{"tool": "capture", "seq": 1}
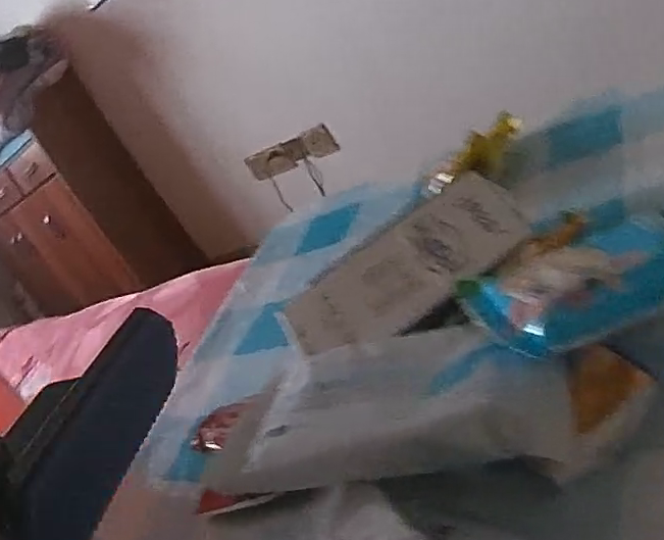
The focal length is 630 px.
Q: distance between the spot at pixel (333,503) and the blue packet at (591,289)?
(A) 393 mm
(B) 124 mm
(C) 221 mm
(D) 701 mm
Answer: B
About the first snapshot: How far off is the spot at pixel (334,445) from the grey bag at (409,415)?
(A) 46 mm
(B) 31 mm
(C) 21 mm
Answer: B
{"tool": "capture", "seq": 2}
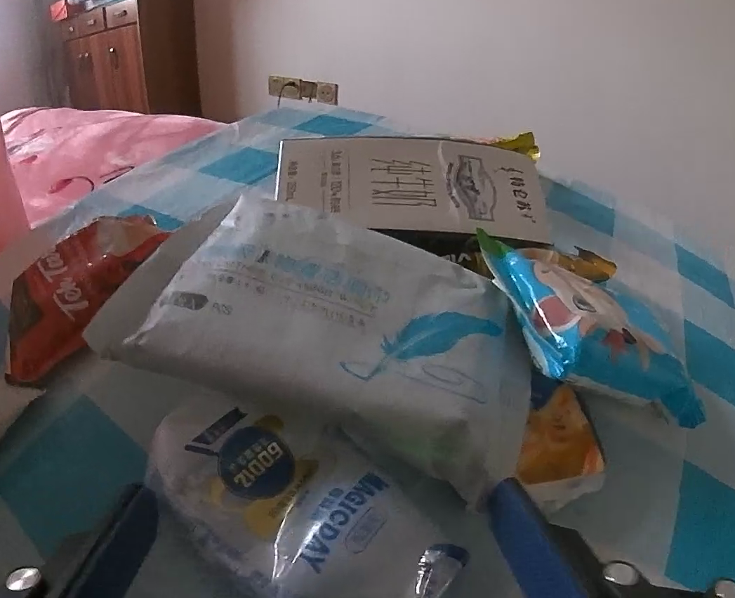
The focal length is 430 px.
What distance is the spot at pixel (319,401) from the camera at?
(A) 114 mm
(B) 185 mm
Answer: A
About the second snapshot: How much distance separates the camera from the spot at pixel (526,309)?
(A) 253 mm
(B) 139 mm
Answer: B
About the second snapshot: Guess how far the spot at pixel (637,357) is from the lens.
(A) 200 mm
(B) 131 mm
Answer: B
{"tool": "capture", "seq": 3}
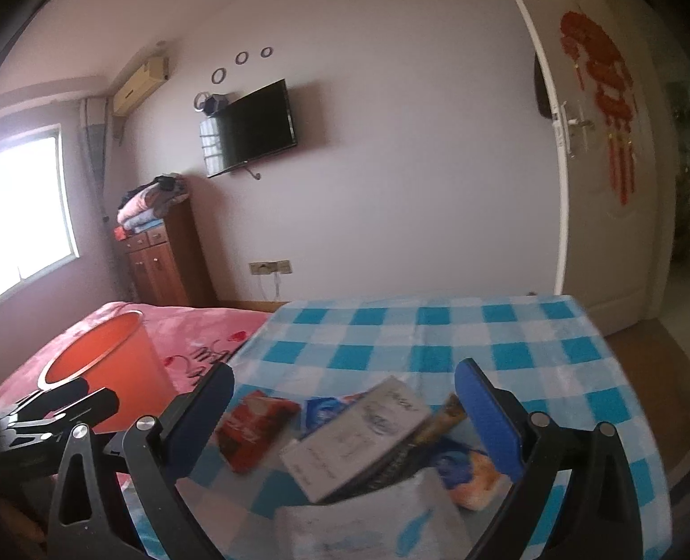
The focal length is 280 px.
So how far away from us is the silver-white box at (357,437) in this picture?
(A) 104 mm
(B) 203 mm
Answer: B
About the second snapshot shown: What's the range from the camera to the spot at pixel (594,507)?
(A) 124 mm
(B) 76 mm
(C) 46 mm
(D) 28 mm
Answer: A
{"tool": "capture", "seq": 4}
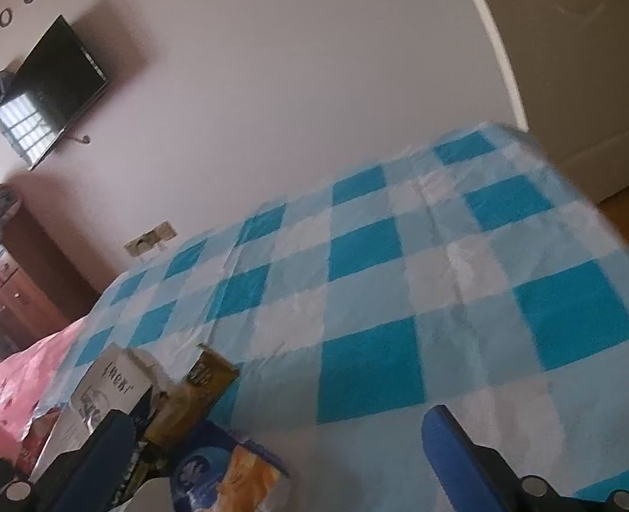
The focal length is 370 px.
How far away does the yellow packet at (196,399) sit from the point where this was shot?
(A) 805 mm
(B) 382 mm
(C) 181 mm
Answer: C
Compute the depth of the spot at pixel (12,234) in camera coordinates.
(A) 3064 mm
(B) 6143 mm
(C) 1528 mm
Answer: C
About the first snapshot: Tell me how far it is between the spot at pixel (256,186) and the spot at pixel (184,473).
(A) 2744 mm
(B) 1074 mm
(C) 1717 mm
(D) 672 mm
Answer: C
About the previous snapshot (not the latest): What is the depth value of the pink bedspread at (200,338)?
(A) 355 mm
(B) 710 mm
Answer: B
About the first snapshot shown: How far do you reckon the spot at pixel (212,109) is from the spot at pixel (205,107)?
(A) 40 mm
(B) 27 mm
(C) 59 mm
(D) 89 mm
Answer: B
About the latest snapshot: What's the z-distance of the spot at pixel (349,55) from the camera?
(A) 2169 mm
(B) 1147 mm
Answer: B
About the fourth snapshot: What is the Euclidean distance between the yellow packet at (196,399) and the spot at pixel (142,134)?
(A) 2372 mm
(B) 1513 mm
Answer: B
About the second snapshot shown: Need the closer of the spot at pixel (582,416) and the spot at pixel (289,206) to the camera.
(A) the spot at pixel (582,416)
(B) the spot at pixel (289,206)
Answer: A
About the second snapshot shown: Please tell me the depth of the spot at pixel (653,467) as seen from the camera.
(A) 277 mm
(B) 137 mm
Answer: B
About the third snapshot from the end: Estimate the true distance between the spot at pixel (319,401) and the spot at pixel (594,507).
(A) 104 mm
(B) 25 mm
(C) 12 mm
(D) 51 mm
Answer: A
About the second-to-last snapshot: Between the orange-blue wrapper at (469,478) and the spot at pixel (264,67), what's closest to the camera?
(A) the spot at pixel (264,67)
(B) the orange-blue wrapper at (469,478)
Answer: B
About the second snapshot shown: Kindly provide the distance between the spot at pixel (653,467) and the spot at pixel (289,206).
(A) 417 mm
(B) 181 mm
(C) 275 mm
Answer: B
